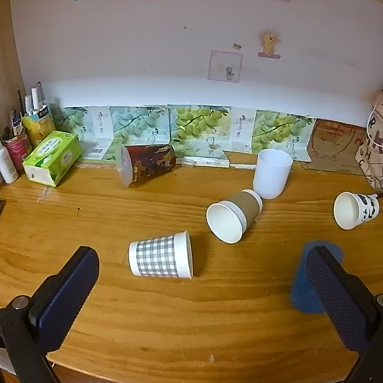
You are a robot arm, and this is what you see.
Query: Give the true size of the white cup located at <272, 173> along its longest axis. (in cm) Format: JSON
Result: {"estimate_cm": 10.0}
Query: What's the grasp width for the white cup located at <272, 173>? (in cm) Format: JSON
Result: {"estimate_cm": 6.4}
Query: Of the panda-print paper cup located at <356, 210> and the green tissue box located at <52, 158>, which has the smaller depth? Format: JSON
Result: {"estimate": "panda-print paper cup"}
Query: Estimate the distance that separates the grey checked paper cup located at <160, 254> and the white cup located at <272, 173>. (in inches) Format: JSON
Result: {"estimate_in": 9.8}
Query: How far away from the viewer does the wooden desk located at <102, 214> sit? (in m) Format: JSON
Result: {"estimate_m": 0.448}
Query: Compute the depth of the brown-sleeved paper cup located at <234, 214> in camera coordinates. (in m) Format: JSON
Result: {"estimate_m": 0.379}
